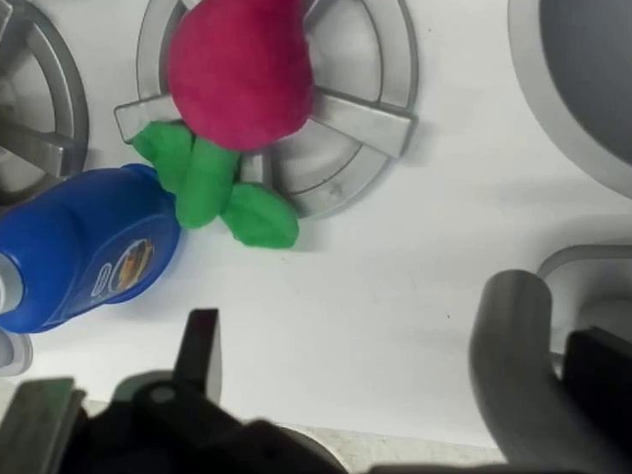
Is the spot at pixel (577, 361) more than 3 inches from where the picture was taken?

yes

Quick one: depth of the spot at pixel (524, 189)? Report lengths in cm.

29.1 centimetres

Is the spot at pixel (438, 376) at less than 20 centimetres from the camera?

no

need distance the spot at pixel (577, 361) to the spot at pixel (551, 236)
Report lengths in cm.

14.7 centimetres

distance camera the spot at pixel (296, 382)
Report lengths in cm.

35.1 centimetres

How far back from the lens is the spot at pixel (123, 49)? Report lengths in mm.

324 millimetres

